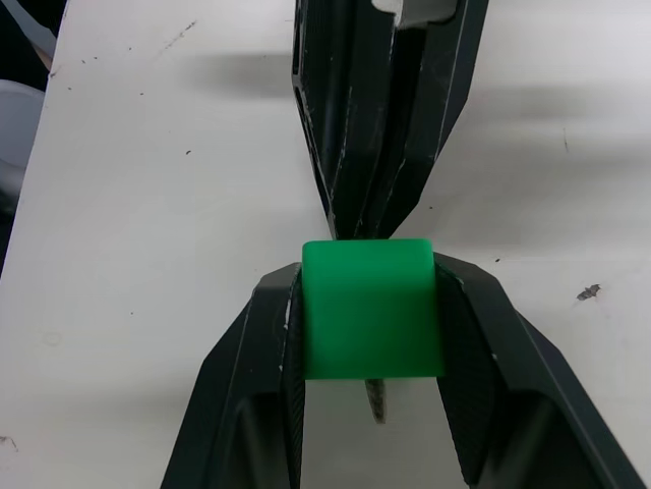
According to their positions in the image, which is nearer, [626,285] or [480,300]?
[480,300]

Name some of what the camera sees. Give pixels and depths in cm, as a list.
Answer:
- cube (371, 306): 7.9 cm
- thin pale point (375, 396): 8.6 cm

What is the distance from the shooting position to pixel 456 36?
0.072 meters

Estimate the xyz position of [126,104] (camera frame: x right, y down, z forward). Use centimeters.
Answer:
(-6.6, -4.5, 13.0)

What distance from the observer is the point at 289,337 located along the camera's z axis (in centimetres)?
6.8

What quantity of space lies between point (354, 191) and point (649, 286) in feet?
0.294

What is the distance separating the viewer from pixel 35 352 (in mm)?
104

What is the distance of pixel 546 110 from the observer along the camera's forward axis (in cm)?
12.3

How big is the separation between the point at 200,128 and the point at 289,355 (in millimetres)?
87

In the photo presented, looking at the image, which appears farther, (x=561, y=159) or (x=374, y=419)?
(x=561, y=159)

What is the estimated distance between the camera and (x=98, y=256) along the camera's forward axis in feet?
0.369

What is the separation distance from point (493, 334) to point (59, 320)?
0.108 metres

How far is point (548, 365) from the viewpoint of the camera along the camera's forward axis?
60 millimetres

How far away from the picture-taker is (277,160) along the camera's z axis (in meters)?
0.121

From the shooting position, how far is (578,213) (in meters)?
0.114

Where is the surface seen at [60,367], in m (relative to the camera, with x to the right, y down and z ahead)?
(-0.069, 0.033, 0.102)

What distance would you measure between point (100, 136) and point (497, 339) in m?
0.128
